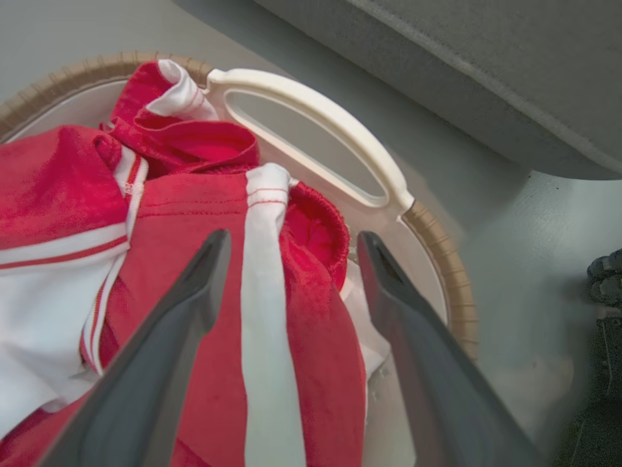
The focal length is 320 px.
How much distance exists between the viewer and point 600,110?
21.4cm

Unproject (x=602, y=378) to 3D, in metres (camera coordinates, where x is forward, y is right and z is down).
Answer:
(0.276, 0.248, 0.123)

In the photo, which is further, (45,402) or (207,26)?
(207,26)

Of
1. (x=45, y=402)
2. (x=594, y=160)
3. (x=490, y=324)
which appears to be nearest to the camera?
(x=45, y=402)

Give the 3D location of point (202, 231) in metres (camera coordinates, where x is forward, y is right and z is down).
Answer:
(0.138, -0.049, -0.001)

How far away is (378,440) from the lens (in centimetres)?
14.6

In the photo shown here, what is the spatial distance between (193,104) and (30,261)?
3.90 inches

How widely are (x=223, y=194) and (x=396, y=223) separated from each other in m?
0.083

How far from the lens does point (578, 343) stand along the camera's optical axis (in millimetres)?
318

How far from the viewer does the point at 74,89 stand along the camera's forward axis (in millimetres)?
134

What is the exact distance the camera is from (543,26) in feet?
0.620

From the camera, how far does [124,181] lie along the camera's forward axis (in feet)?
0.476

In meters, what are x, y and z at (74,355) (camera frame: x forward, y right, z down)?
(0.144, -0.116, 0.060)

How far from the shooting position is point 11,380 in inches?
4.91

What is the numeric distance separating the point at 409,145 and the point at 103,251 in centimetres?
31.0

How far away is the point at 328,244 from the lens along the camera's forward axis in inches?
5.93

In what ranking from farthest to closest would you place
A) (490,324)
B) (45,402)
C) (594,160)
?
(490,324)
(594,160)
(45,402)

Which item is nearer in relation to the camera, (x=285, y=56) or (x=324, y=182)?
(x=324, y=182)

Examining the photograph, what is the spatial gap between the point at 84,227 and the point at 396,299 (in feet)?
0.444

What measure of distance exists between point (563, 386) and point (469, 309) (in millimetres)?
260

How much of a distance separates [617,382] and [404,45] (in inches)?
12.43

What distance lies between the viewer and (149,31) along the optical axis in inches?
12.14
